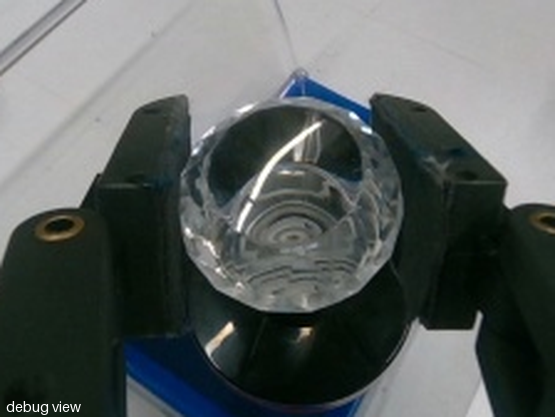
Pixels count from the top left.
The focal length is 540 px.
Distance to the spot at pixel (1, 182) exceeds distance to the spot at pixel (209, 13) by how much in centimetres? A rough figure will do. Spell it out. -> Three centimetres.
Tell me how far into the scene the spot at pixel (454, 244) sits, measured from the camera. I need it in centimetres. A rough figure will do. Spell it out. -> Eight centimetres.
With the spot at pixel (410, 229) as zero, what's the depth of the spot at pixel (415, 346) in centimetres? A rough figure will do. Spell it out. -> Ten centimetres.
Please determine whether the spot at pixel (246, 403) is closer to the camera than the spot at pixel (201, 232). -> Nope.
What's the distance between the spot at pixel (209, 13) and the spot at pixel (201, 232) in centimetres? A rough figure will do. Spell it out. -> Twelve centimetres.
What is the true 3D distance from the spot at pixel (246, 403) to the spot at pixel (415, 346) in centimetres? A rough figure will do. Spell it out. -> Six centimetres.
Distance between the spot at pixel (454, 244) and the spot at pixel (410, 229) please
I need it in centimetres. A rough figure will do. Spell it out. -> One centimetre.
